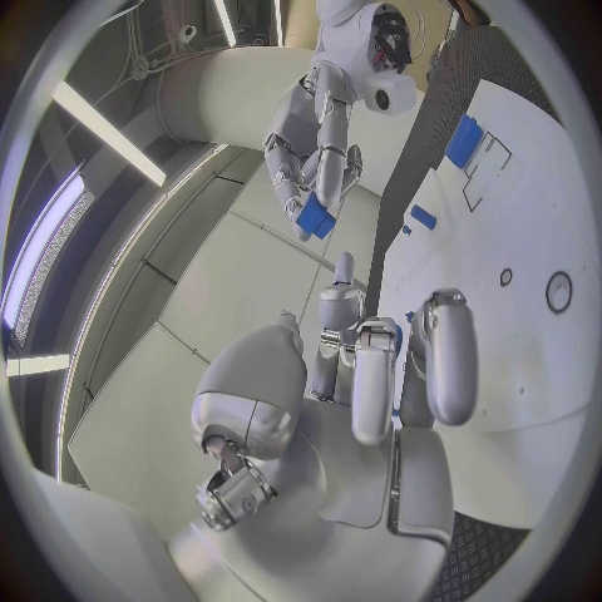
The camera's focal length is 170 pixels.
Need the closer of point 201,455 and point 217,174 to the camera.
It looks like point 201,455 is nearer.
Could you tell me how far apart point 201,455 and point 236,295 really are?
About 89.0 cm, straight-line.
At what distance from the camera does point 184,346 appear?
Roughly 96.6 cm from the viewpoint.
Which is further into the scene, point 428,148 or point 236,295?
point 236,295
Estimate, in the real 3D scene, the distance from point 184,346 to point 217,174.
Just about 186.7 cm.
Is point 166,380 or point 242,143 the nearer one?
Point 166,380 is the nearer one.
